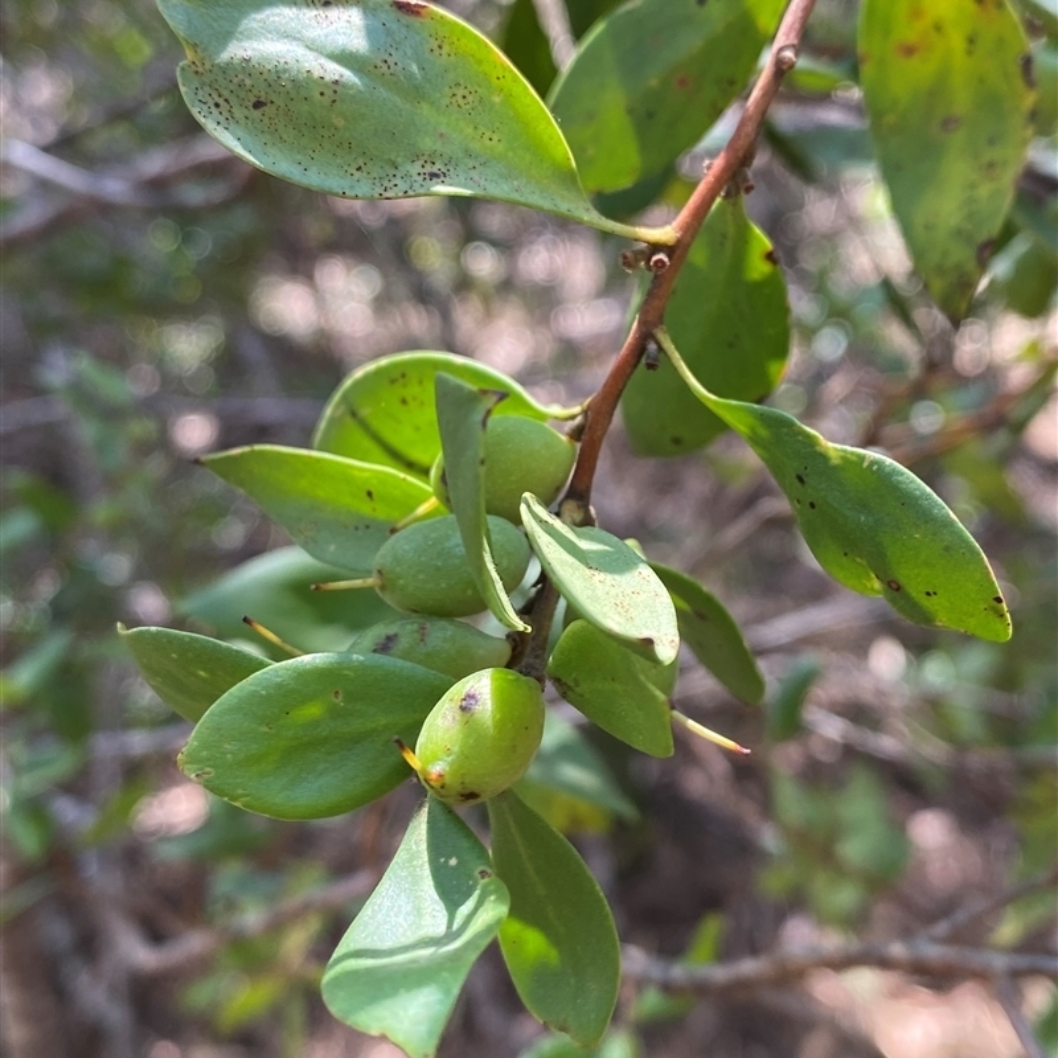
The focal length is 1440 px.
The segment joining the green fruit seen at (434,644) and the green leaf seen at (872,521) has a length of 4 centimeters.
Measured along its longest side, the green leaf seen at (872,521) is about 4 centimeters.
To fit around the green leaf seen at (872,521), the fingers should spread 1 centimeter.
